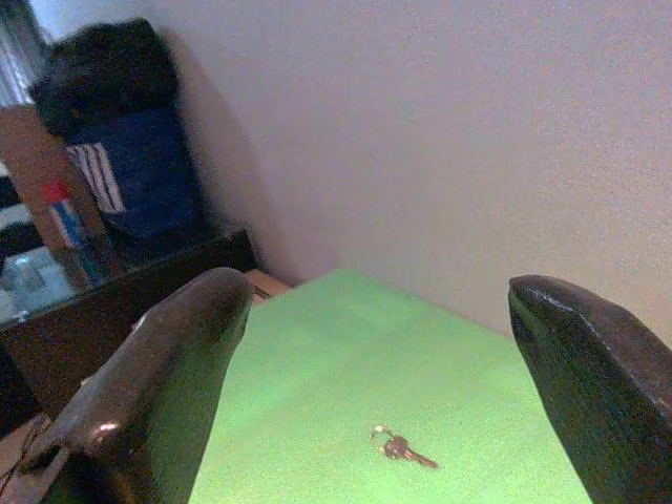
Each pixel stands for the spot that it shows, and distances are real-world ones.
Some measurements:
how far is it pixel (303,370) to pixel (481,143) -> Roughly 0.328 m in a straight line.
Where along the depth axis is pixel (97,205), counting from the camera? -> It's about 1.119 m away.
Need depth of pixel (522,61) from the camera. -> Depth: 0.380 m.
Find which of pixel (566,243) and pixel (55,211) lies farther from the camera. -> Pixel (55,211), by depth.
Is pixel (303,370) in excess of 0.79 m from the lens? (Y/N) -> N
